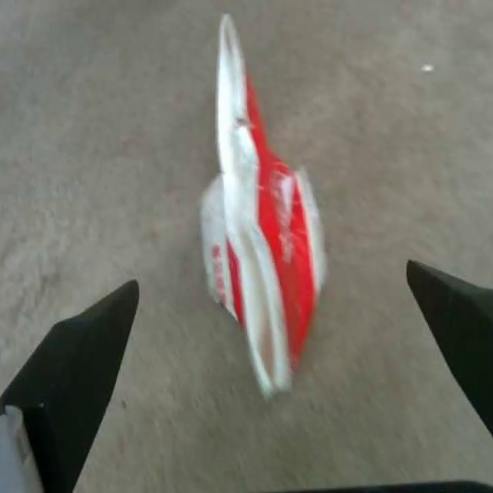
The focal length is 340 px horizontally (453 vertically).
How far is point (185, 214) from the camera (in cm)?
24.6
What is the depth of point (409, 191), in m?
0.252
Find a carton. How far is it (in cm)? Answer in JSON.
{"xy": [264, 253], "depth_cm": 16.9}
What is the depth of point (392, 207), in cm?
24.8
